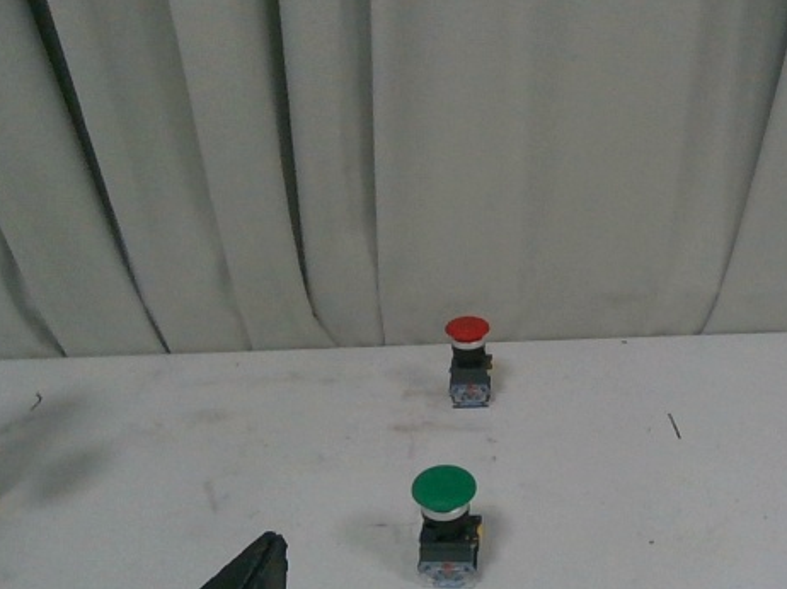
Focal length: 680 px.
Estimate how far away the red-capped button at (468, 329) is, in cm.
56.9
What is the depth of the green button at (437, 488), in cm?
39.9
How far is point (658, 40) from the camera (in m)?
0.538
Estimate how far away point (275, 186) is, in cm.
58.9
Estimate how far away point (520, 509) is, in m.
0.491
